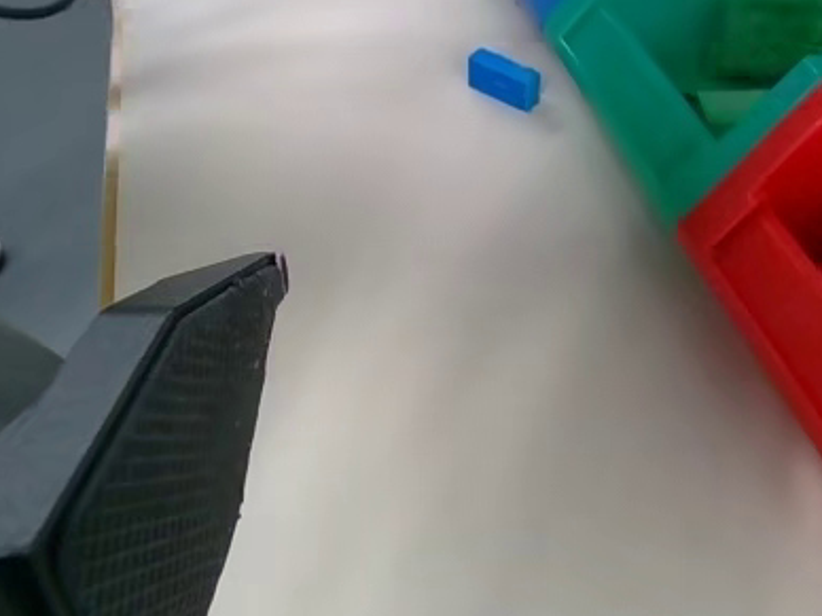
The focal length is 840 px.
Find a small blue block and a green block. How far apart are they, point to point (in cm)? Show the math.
Small blue block: pixel (501, 79), depth ≈ 34.3 cm
Green block: pixel (700, 9), depth ≈ 34.4 cm
Difference in the image plane ≈ 8.7 cm
Depth difference = 34.4 - 34.3 = 0.1 cm
Total distance = sqrt(difference in the image plane^2 + depth difference^2) = sqrt(8.7^2 + 0.1^2) = 8.7 cm
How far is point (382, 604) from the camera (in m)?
0.202
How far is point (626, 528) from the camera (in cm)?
21.9
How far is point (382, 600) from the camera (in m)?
0.203
